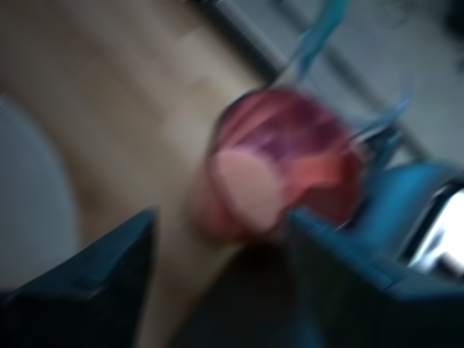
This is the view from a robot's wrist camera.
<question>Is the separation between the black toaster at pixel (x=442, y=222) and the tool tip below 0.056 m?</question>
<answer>No</answer>
